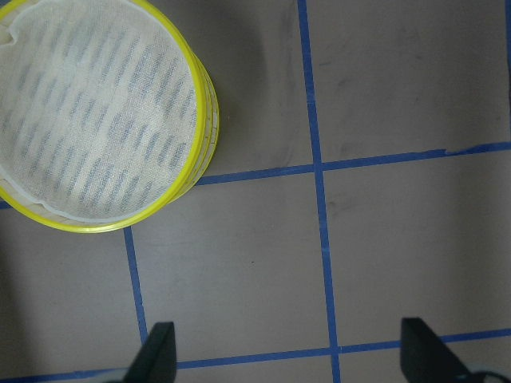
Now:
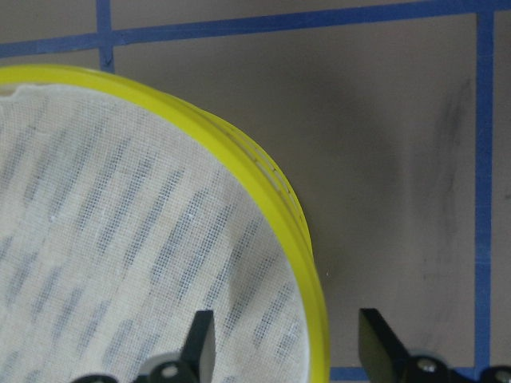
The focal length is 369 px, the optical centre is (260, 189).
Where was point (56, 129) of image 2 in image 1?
[78, 19]
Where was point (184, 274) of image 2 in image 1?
[144, 86]
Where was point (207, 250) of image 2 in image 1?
[154, 73]
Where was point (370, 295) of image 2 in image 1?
[253, 127]
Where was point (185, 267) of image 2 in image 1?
[144, 82]
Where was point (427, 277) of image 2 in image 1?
[283, 113]
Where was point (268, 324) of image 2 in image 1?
[186, 106]
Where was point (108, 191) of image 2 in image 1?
[105, 48]
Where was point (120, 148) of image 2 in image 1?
[109, 26]
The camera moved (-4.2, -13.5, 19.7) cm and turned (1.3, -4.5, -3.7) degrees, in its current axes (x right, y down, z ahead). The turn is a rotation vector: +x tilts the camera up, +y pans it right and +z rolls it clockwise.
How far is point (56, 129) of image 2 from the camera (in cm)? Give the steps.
Same point in image 1: (78, 19)
Lens distortion: small
Without the rotation = (78, 19) rotated by (-1.3, 4.5, 3.7) degrees = (125, 25)
Parallax in y = 25 − 129 = -104 px
Pixels from centre = 25 − 189 = -164 px
Depth = (focal length × move down − pixels from centre × move ahead) ÷ parallax = (369 × (-13.5) − (-164) × 19.7) ÷ (-104) = (-4981.5 − (-3230.8)) ÷ (-104) = -1750.7 ÷ (-104) = 16.8 cm
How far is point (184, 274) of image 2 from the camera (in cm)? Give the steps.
Same point in image 1: (144, 86)
Lens distortion: small
Without the rotation = (144, 86) rotated by (-1.3, 4.5, 3.7) degrees = (182, 91)
Parallax in y = 91 − 274 = -183 px
Pixels from centre = 91 − 189 = -98 px
Depth = (focal length × move down − pixels from centre × move ahead) ÷ parallax = (369 × (-13.5) − (-98) × 19.7) ÷ (-183) = (-4981.5 − (-1930.6)) ÷ (-183) = -3050.9 ÷ (-183) = 16.7 cm
